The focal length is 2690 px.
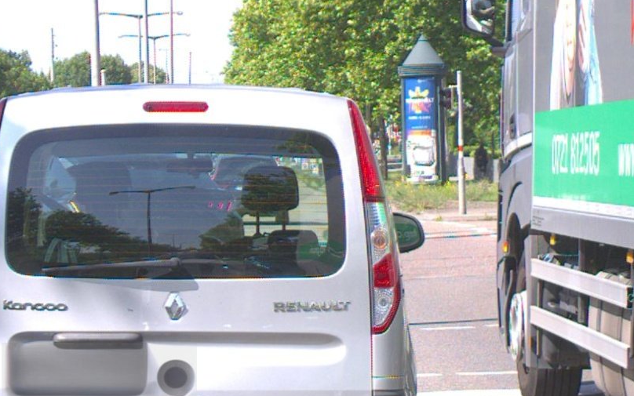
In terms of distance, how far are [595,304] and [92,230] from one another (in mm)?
5345

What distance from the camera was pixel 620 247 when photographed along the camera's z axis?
13.5m

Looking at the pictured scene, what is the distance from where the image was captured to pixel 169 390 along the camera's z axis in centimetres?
942

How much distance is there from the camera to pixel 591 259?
15709 millimetres

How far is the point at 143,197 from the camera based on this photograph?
11067 mm

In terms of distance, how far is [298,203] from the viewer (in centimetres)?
1105

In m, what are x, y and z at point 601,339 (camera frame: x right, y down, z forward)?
(1.47, 0.73, 14.06)

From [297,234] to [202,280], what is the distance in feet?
1.28

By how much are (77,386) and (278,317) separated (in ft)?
2.44

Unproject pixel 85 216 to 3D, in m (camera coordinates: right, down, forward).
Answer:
(-0.97, 0.08, 11.28)

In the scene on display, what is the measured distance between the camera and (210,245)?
9776 mm

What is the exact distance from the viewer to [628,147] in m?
13.0

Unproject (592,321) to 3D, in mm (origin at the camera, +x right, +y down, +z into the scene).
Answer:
(1559, 693, 15361)

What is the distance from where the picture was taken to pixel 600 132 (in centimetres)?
1389

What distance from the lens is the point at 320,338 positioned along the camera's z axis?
932 cm
